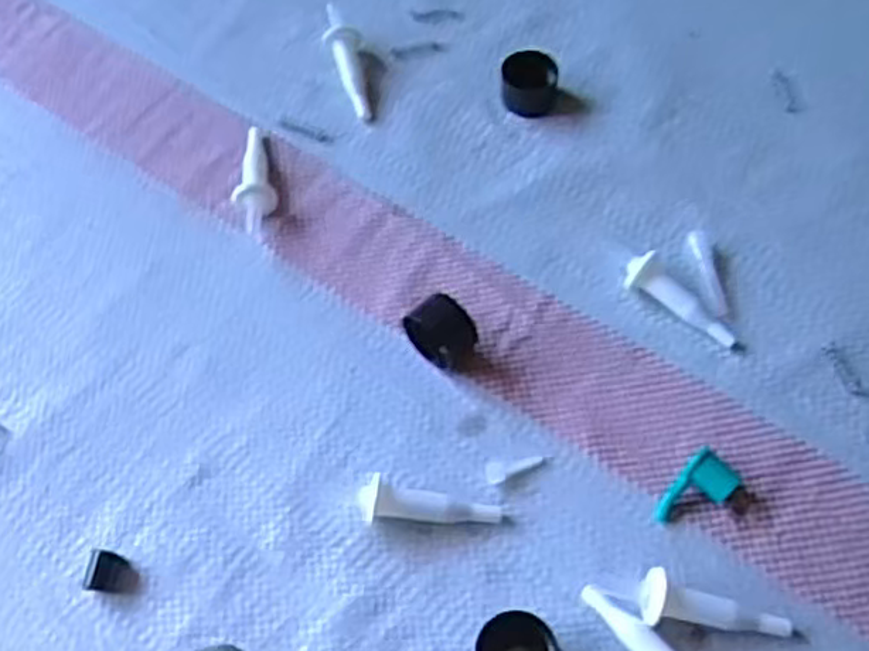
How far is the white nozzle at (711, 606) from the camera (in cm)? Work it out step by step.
Edge pixels: (643, 578), (789, 637)
Actual size ≈ 6.1 cm
Size in pixels = sqrt((789 - 643)^2 + (637 - 578)^2) = 157 px
Focal length ≈ 910 px
Depth = focal length * actual size / size in pixels = 910 * 6.1 / 157 = 35.4 cm
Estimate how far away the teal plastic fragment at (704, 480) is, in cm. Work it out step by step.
Edge pixels: (657, 522), (727, 463)
Actual size ≈ 3.8 cm
Size in pixels = sqrt((727 - 657)^2 + (522 - 463)^2) = 92 px
Depth = focal length * actual size / size in pixels = 910 * 3.8 / 92 = 37.6 cm
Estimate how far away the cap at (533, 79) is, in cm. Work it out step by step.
Edge pixels: (529, 49), (529, 118)
Actual size ≈ 3.7 cm
Size in pixels = 118 - 49 = 69 px
Depth = focal length * actual size / size in pixels = 910 * 3.7 / 69 = 48.8 cm
